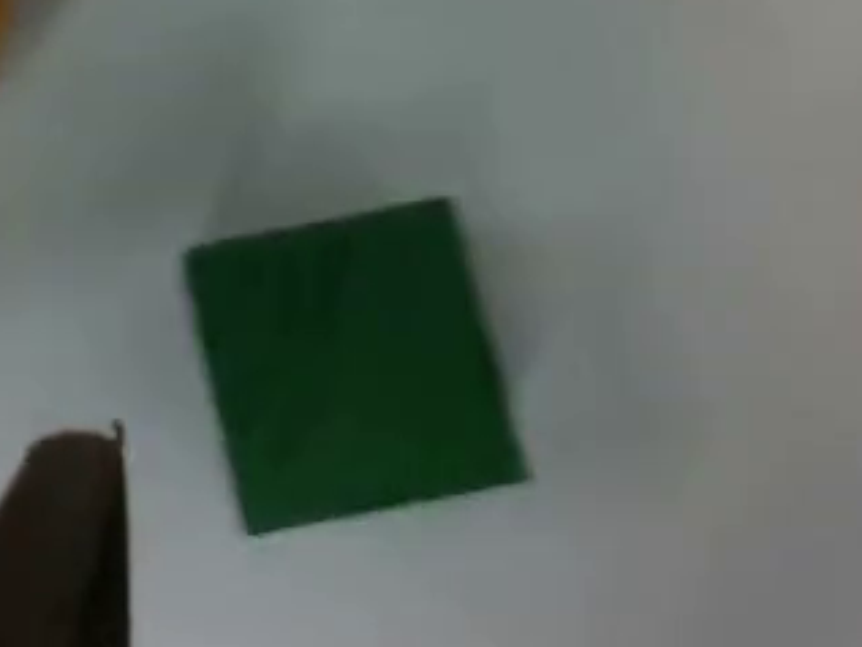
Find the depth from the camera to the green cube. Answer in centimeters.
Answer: 27.6
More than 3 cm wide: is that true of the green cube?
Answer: yes
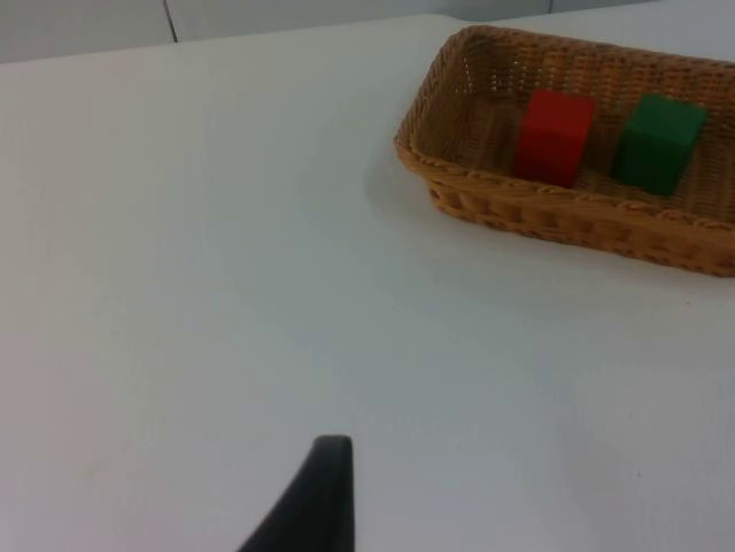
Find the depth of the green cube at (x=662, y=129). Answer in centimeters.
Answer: 51.2
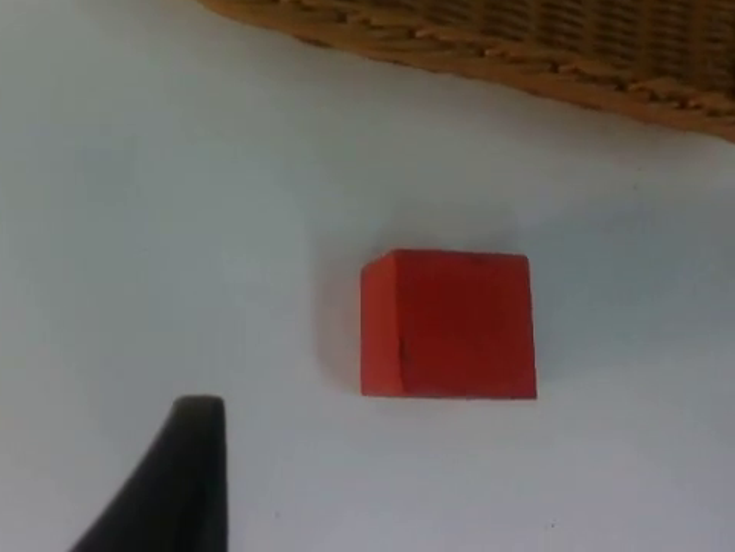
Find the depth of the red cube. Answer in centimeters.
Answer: 31.2
